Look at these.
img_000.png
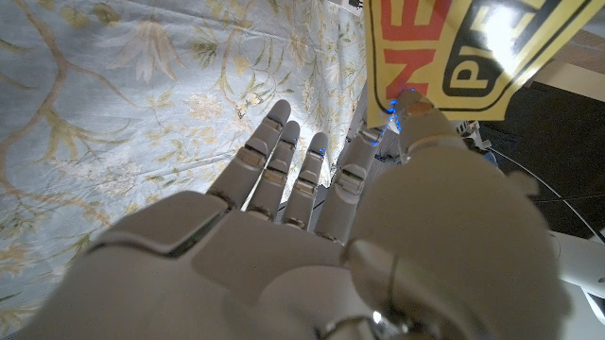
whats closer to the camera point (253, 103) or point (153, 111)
point (153, 111)
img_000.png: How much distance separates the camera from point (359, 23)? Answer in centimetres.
83.9 centimetres
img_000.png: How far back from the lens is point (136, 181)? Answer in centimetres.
50.9 centimetres
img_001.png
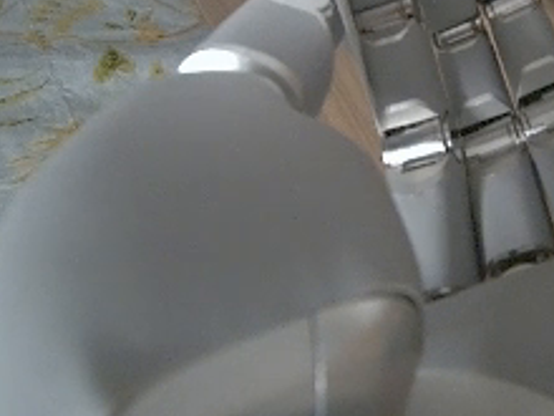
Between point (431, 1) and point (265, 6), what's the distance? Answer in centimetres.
4.7 centimetres
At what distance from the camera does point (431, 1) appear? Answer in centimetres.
12.8 centimetres
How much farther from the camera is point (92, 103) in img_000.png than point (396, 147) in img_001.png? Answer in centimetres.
25.1 centimetres
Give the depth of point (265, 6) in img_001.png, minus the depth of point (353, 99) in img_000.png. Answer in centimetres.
-95.5 centimetres
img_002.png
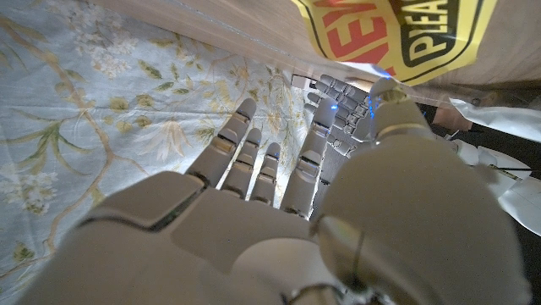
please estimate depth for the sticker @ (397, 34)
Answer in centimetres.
13.4 centimetres
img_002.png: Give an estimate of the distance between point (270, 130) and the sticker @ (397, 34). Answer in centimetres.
59.6 centimetres
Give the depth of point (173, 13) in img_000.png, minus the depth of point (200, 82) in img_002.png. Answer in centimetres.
-11.3 centimetres
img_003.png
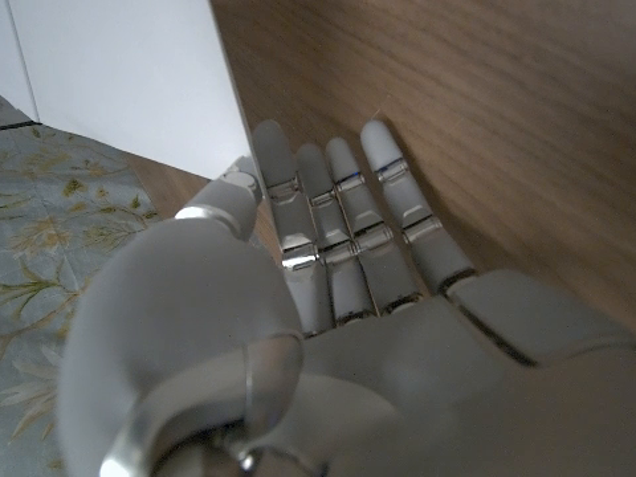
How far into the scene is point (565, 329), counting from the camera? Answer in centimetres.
6.1 centimetres
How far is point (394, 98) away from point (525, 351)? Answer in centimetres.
12.8 centimetres
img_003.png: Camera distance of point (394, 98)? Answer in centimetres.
15.3 centimetres
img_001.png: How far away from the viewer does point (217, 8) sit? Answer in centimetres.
69.8 centimetres
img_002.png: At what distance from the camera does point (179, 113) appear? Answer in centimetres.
47.9 centimetres
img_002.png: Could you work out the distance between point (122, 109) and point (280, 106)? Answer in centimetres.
51.1 centimetres
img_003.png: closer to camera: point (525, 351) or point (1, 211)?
point (525, 351)
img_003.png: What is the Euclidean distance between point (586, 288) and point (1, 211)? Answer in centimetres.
85.4 centimetres
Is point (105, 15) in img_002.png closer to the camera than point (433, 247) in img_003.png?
no
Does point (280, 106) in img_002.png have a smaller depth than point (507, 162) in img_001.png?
no
